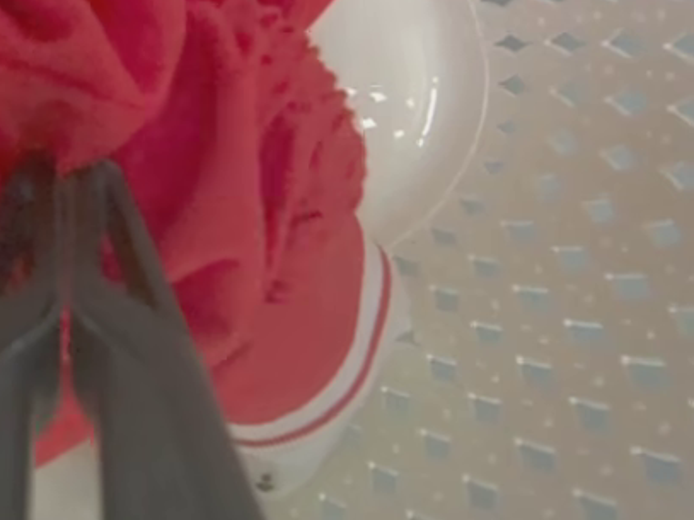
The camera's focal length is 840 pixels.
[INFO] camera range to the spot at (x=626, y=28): 0.217 m.
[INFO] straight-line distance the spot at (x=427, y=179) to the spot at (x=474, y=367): 0.064 m.
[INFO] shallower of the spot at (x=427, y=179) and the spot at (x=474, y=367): The spot at (x=474, y=367).
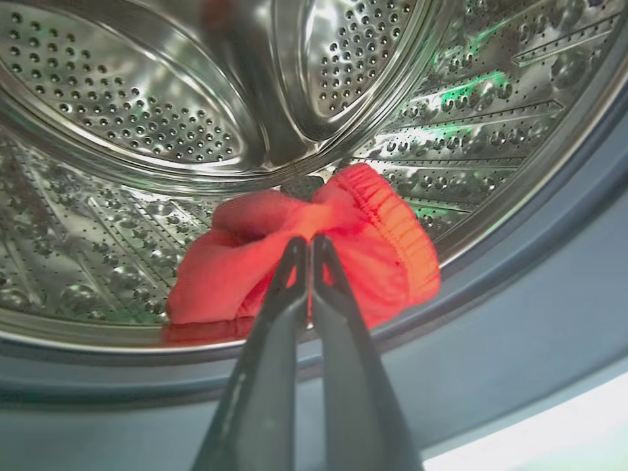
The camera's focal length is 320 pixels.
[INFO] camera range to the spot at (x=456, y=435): 0.165 m.
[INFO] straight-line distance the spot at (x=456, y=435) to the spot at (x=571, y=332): 0.077 m.
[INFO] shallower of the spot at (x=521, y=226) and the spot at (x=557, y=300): The spot at (x=557, y=300).
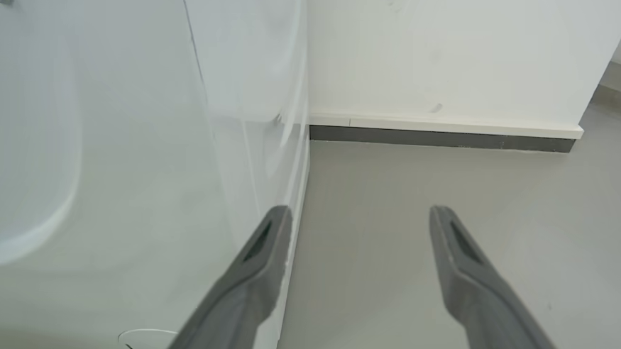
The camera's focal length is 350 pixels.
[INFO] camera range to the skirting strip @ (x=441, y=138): 0.860 m.
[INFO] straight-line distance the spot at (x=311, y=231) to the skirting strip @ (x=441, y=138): 0.425 m.
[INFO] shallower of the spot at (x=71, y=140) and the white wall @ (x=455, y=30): The spot at (x=71, y=140).
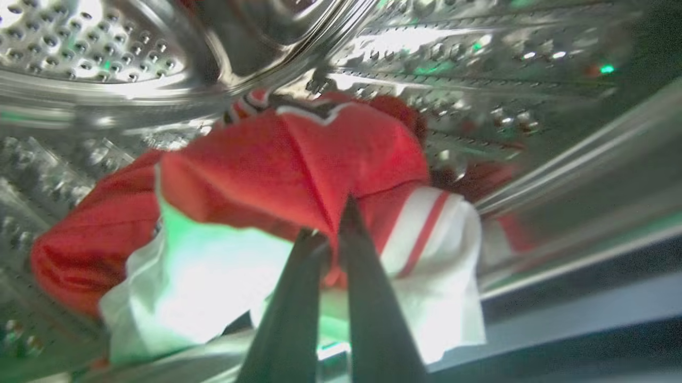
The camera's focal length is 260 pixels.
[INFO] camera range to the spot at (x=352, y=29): 0.301 m.
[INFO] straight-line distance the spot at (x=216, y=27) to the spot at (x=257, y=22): 0.043 m.
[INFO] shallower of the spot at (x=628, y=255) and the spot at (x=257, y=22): The spot at (x=628, y=255).
